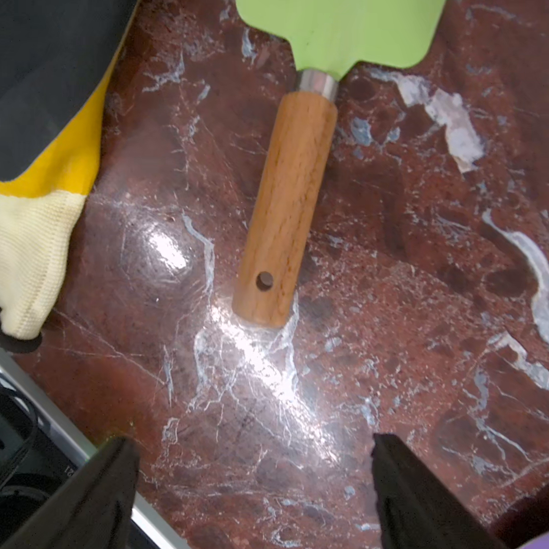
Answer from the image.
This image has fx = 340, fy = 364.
Measured across, the wooden handle seen at 285,208 comes to 0.8 inches.
Relative to the camera, the wooden handle seen at 285,208 sits at a depth of 4.7 inches.
